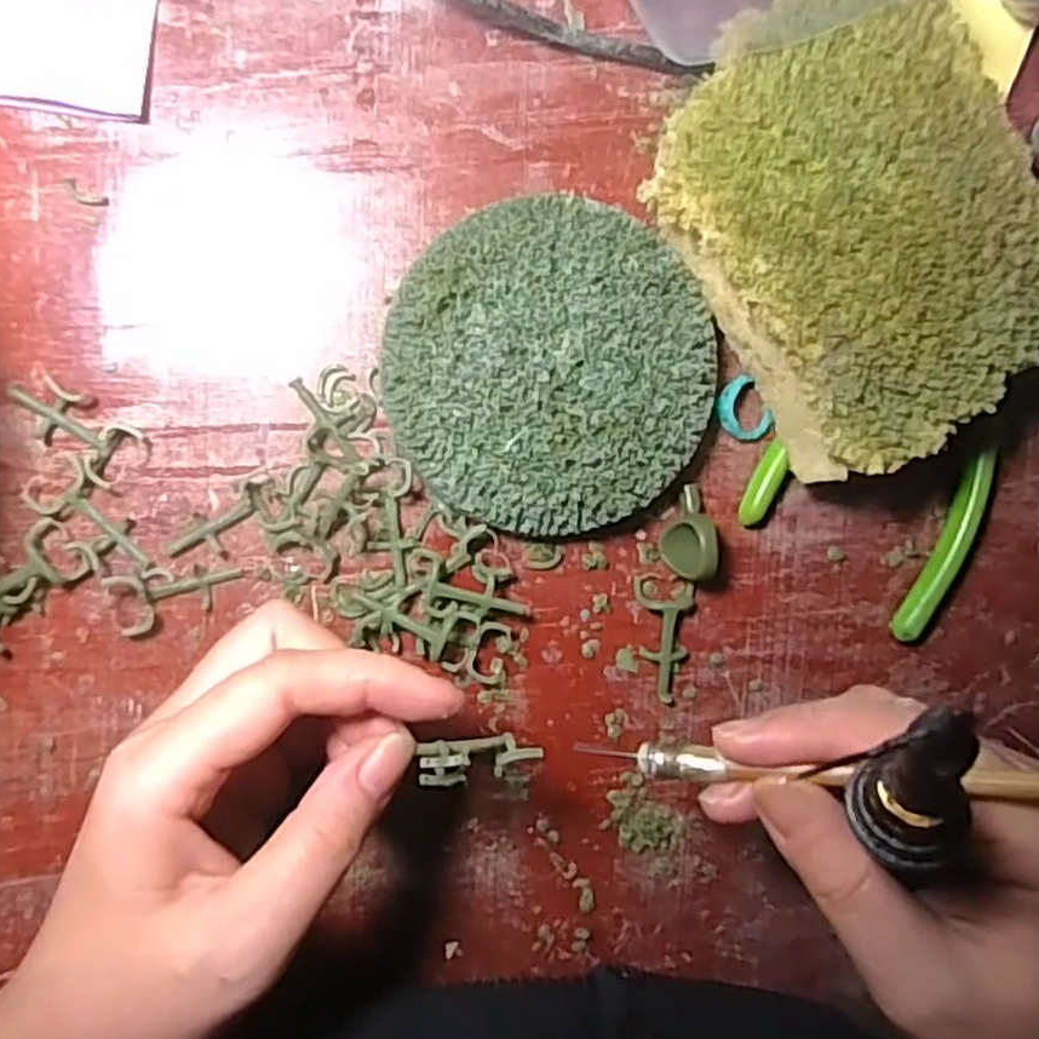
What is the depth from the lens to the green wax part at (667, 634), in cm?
28.5
